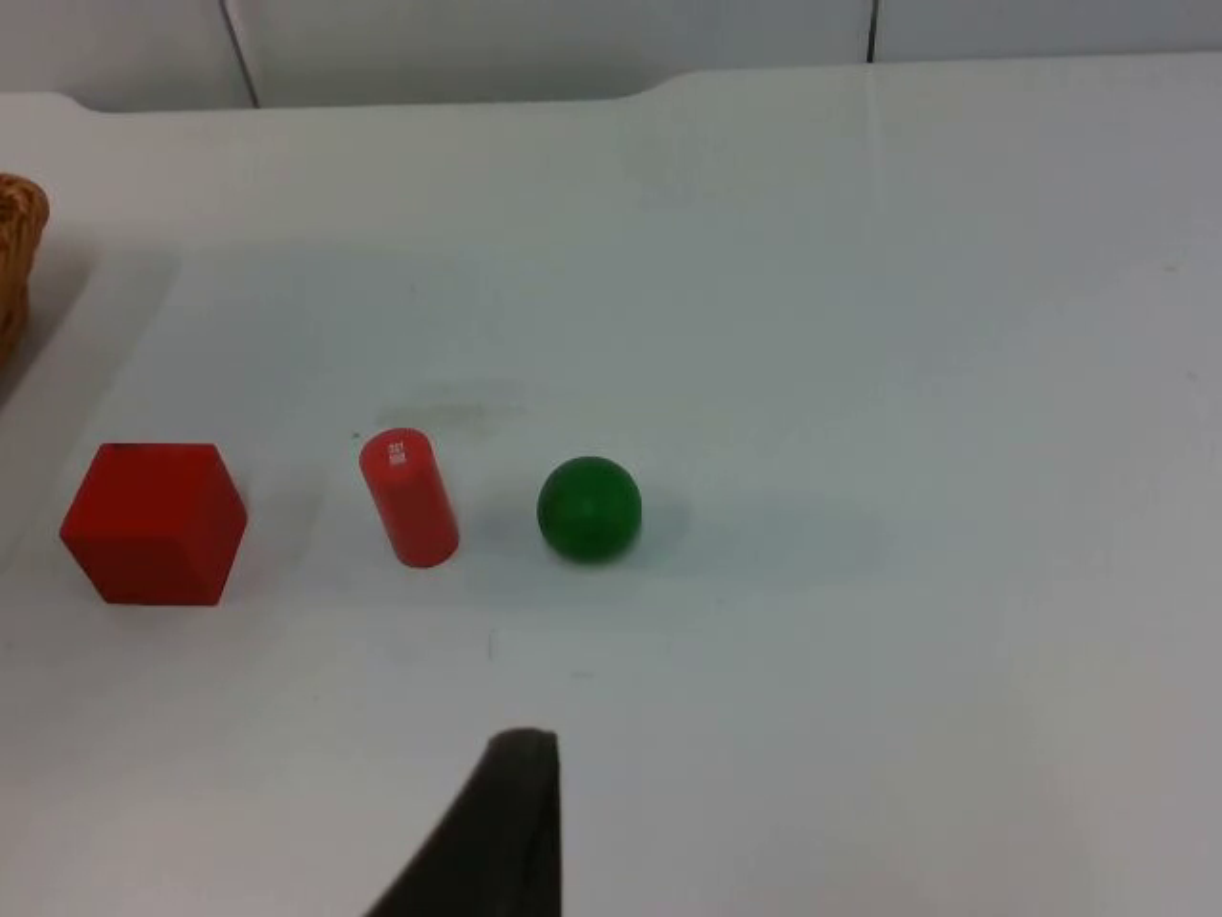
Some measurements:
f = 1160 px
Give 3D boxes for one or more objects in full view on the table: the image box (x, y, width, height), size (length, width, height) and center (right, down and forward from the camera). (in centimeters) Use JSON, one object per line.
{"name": "red cylinder", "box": [359, 428, 99, 139], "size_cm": [2.8, 2.4, 5.9], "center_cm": [-8.1, 2.0, 47.3]}
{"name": "red cube", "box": [61, 443, 185, 163], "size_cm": [5.1, 4.8, 4.8], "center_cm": [-18.4, 3.0, 48.2]}
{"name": "green ball", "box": [537, 457, 105, 107], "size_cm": [4.0, 3.3, 3.7], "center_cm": [-0.9, 2.6, 47.5]}

